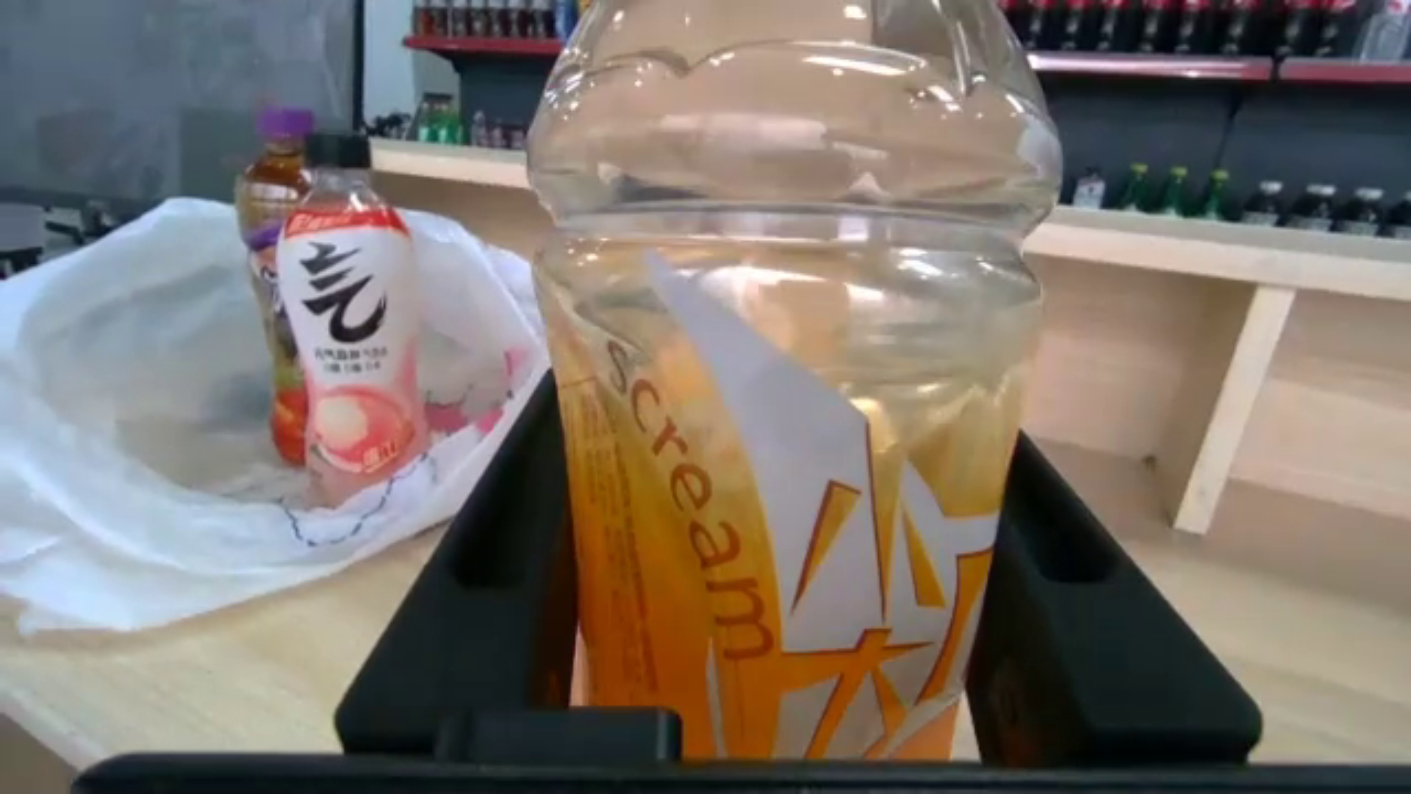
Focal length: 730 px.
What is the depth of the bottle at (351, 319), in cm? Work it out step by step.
True size ~ 18.4 cm
Endpoints: (335, 136), (367, 485)
Apparent size = sqrt((367 - 335)**2 + (485 - 136)**2) = 350 px
Depth = focal length * true size / apparent size = 730 * 18.4 / 350 = 38.4 cm
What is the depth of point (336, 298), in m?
0.366
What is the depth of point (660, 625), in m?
0.085
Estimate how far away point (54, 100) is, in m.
0.686
